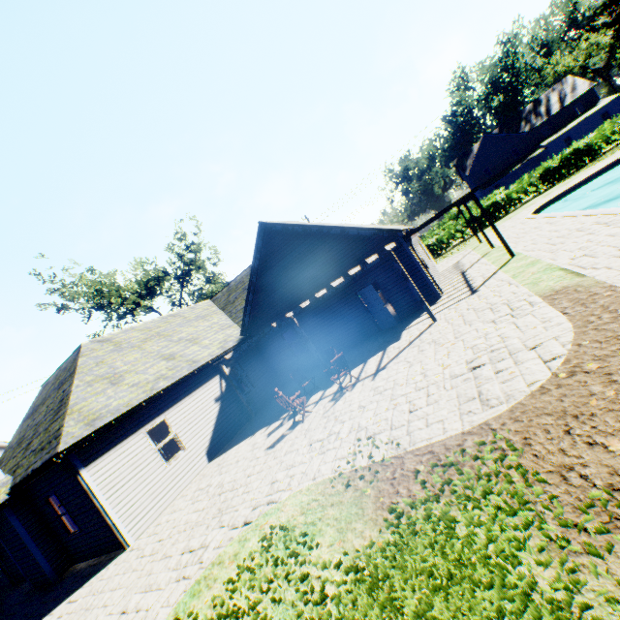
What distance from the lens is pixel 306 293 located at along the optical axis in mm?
16047

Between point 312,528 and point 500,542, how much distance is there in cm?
290

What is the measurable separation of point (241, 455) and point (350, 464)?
5948mm

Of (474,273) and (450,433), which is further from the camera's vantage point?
(474,273)

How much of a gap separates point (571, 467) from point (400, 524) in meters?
1.99

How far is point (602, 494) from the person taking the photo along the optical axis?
111 inches

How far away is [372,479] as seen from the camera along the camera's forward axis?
501 cm

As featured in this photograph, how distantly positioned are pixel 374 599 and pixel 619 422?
3222 millimetres

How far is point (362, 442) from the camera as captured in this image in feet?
20.9

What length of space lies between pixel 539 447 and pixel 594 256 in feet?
21.9

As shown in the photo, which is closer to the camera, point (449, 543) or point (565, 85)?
point (449, 543)

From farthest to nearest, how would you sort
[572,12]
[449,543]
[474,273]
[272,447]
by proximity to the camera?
1. [572,12]
2. [474,273]
3. [272,447]
4. [449,543]

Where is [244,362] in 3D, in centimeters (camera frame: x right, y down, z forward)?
(-353, 285, 1675)

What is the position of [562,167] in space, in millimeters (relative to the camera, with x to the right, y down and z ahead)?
(20631, -11682, 25344)

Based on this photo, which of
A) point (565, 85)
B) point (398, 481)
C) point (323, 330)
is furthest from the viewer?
point (565, 85)

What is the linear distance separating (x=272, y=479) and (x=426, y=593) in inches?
201

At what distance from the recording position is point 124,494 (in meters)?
9.65

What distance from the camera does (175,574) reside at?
611 cm

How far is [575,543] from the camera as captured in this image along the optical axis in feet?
8.61

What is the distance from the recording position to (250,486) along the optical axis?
25.5 ft

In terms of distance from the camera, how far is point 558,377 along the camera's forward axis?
181 inches

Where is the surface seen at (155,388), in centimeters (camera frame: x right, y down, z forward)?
(-602, 307, 1207)

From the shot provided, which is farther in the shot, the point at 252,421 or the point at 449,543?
the point at 252,421
